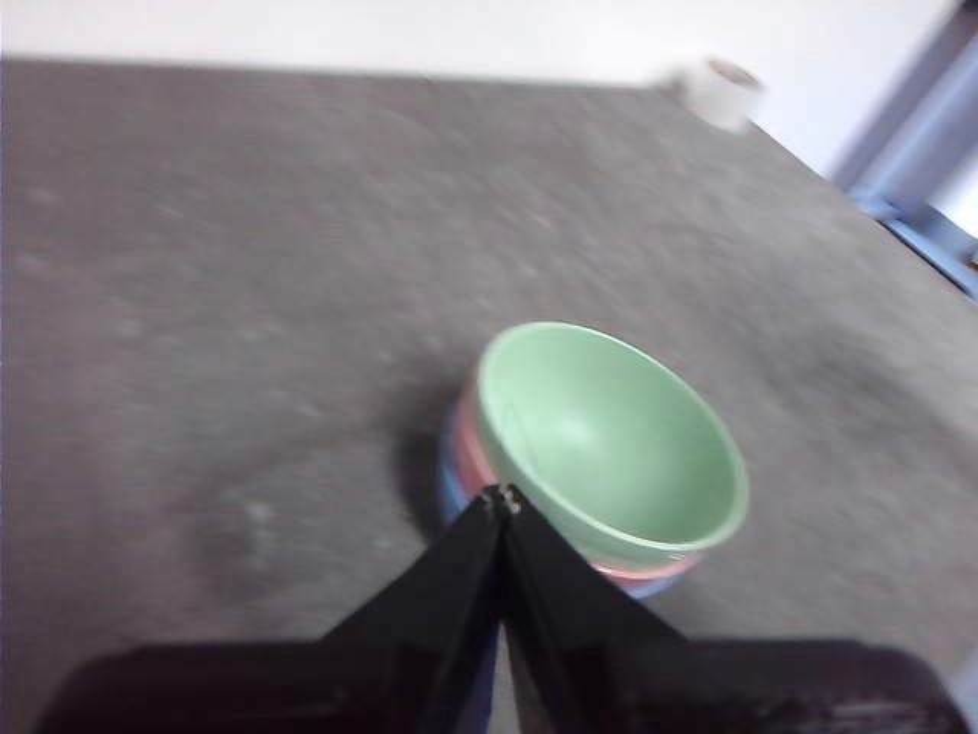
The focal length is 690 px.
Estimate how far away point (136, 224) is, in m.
0.510
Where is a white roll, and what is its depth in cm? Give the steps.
Position in the image: (720, 89)
Opposite edges: (687, 76), (752, 109)
Size in pixels = √((752 - 687)² + (109 - 76)²) = 73 px
Actual size ≈ 11.0 cm
Distance = focal length × actual size / size in pixels = 690 × 11.0 / 73 = 104.0 cm
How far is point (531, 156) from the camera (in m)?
0.784
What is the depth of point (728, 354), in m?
0.637
